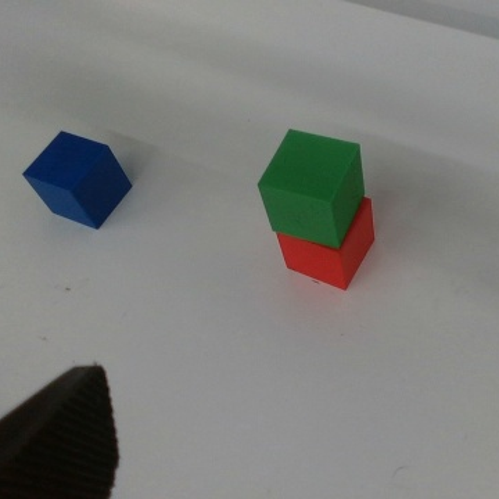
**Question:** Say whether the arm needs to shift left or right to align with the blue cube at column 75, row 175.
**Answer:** Pretty sure it's left.

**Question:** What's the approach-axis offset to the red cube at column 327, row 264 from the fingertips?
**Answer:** Roughly 29.6 cm ahead of the tips.

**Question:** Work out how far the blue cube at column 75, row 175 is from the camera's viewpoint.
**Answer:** It's roughly 46.9 cm from the lens.

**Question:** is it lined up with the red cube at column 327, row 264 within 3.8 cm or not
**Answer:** No.

